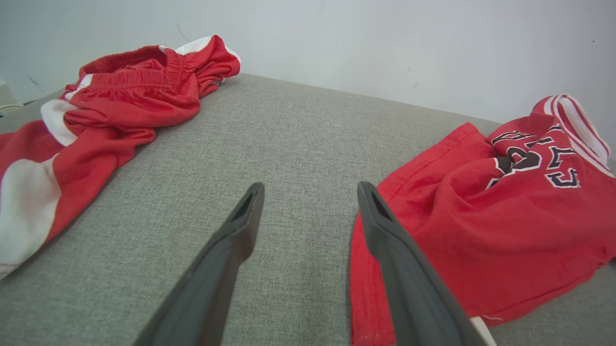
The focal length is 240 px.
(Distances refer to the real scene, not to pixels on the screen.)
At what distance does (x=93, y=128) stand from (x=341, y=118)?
0.804ft

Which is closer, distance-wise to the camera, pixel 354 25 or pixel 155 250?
pixel 155 250

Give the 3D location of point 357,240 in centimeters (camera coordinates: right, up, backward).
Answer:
(3.6, -5.2, -16.5)

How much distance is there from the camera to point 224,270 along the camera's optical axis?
0.222 ft

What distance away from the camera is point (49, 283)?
0.404ft

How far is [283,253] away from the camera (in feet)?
0.506

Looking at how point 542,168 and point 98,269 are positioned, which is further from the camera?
point 542,168

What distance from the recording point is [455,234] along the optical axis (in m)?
0.151

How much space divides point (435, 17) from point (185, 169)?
57.5 cm

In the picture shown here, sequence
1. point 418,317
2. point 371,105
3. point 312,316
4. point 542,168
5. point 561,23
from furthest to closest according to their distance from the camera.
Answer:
point 561,23 → point 371,105 → point 542,168 → point 312,316 → point 418,317

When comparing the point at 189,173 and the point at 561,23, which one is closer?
the point at 189,173

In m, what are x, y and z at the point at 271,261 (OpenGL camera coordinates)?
(-0.022, -0.061, -0.150)

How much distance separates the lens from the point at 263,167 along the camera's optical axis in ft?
0.678

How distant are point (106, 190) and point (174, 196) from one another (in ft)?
0.163

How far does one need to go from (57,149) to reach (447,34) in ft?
2.182

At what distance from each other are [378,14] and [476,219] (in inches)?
19.03

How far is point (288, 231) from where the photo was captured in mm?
165

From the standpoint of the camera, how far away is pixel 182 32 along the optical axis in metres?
0.517

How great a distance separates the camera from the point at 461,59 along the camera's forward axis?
1.753ft

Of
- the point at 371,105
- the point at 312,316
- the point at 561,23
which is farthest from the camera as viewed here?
the point at 561,23

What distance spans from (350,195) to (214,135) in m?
0.142

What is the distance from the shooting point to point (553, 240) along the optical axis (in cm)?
16.6

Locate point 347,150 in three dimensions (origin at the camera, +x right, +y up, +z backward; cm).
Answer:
(4.3, 1.6, -24.3)
